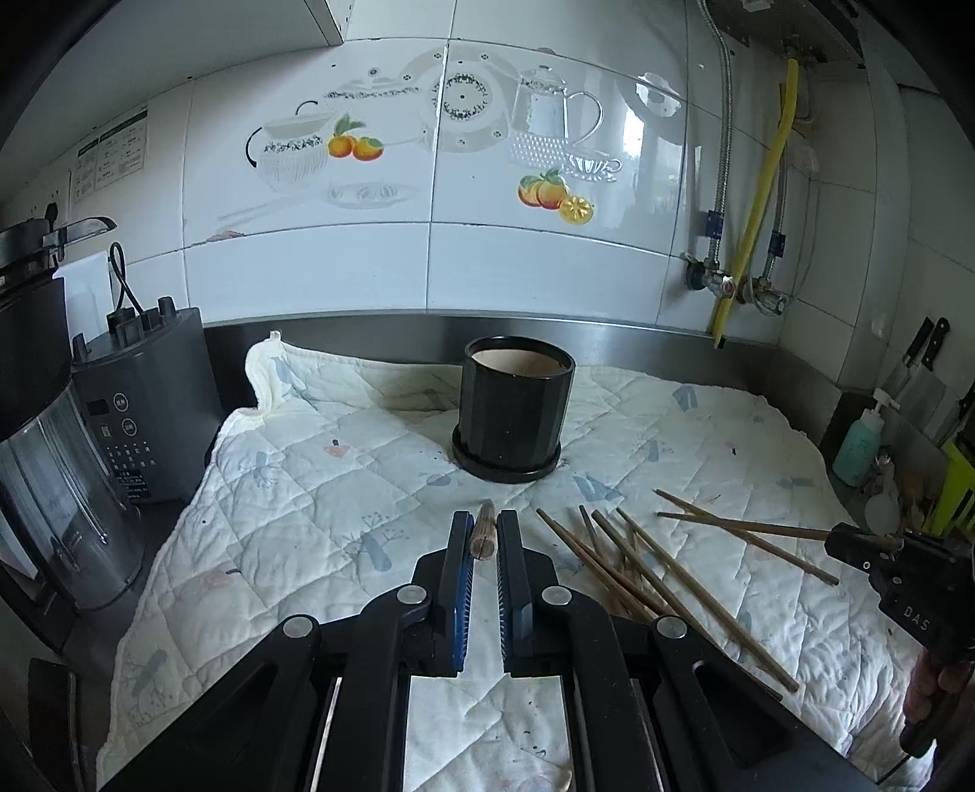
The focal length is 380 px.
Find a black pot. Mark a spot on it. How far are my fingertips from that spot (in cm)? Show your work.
Where the fingertips would meet: pixel (487, 521), depth ≈ 13.1 cm
Black pot: pixel (515, 415), depth ≈ 32.4 cm
Ahead = object depth - fingertip depth = 32.4 - 13.1 = 19.3 cm
Right of the fingertips ≈ 2.4 cm
Down from the fingertips ≈ -4.2 cm
Total distance = √(ahead² + right² + down²) = √(19.3² + 2.4² + (-4.2)²) = 19.9 cm
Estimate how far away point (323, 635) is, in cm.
6.1
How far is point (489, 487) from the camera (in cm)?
34.6
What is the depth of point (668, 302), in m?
0.493
